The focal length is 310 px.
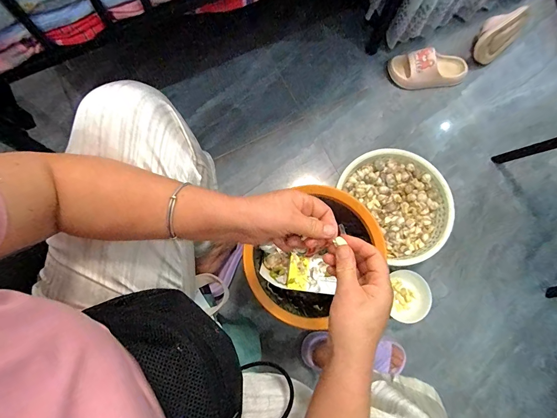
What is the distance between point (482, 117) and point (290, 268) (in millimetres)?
770

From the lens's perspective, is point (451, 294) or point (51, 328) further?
point (451, 294)

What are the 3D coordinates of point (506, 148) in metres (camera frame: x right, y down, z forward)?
(0.671, -0.178, 0.923)

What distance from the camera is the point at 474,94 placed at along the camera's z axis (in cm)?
96.4

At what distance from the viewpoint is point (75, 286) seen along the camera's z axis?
41.3 centimetres

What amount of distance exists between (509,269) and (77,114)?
3.369 ft

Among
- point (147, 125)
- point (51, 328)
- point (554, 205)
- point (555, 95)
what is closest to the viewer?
point (51, 328)

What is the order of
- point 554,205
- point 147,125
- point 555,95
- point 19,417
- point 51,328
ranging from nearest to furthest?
point 19,417 < point 51,328 < point 147,125 < point 554,205 < point 555,95

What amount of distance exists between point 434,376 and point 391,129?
672 mm

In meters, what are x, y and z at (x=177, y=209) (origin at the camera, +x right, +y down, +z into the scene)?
(-0.112, 0.001, 0.346)

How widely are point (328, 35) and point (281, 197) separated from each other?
2.811ft

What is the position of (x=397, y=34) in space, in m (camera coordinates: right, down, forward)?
(0.334, -0.489, 0.884)

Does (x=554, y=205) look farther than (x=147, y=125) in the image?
Yes

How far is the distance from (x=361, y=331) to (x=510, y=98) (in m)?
1.02

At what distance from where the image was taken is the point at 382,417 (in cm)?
37.7

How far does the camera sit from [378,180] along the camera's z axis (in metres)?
0.83

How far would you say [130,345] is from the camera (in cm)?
40.9

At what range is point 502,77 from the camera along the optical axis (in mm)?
980

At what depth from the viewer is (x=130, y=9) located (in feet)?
1.67

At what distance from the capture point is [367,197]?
2.700ft

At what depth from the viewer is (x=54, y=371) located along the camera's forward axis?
0.719ft

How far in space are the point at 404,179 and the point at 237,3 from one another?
1.825 feet

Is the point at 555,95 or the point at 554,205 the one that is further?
the point at 555,95
